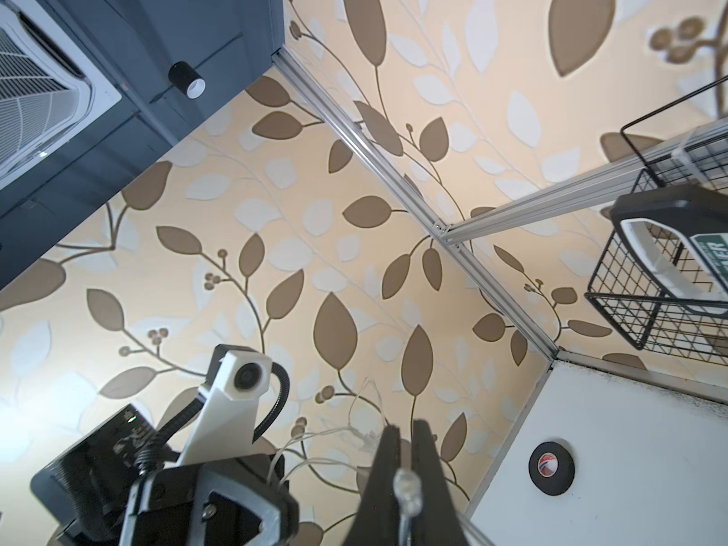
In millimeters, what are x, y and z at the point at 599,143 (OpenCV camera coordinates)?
(269, -137, 316)

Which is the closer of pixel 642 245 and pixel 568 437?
pixel 642 245

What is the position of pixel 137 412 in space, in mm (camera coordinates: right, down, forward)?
(-196, 114, 296)

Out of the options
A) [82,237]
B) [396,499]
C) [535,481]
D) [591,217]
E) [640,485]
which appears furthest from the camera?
[82,237]

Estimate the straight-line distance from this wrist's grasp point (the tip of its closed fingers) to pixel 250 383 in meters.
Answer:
0.206

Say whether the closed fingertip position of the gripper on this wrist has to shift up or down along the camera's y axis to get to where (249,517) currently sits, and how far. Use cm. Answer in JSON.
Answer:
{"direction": "down", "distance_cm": 11.1}

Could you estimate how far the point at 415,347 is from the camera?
721 millimetres

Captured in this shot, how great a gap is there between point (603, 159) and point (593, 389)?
1.649 ft

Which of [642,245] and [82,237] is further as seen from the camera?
[82,237]

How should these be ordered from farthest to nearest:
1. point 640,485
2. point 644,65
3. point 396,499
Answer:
point 640,485 > point 644,65 > point 396,499

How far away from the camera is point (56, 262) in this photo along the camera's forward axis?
0.614 m

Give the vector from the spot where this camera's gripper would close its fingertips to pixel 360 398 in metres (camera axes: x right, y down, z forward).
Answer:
(-0.014, 0.212, 0.597)

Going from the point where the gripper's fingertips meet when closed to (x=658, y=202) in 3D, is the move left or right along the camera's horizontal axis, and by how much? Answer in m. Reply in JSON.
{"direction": "right", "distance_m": 0.181}

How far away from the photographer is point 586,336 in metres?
0.622

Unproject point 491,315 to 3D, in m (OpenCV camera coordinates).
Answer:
(0.334, 0.102, 0.762)

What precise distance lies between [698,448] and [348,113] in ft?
2.714

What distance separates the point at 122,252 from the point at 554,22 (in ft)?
2.461

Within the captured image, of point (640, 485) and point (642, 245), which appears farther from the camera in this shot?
point (640, 485)

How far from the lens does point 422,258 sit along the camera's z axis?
28.80 inches

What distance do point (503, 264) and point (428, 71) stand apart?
0.398m

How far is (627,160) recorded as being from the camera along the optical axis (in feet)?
0.990

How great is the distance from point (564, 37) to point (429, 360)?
0.613 meters

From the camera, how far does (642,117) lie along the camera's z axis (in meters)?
0.243

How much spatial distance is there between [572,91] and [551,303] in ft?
1.464

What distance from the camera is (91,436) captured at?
0.278 m

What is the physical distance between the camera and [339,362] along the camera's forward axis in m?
0.687

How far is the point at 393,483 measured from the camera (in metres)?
0.070
